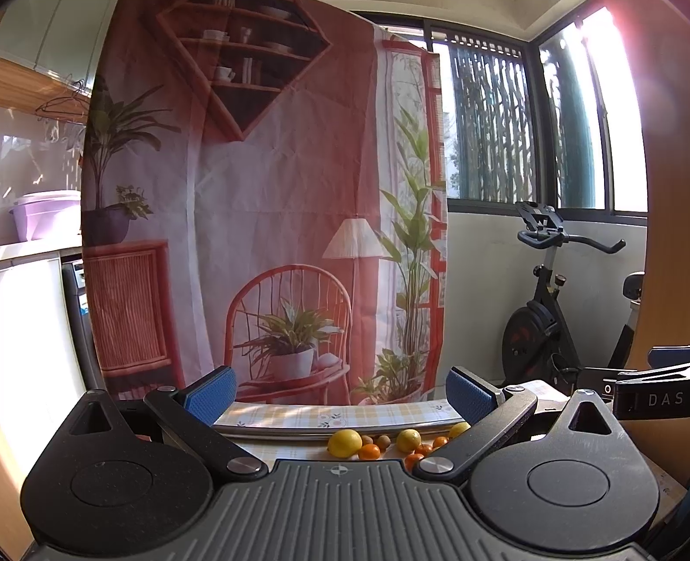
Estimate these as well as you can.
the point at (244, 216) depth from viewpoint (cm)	77.5
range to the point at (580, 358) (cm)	123.6
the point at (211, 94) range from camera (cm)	67.0
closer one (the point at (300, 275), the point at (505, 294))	point at (300, 275)
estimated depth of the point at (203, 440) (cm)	6.7
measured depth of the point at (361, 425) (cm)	65.5
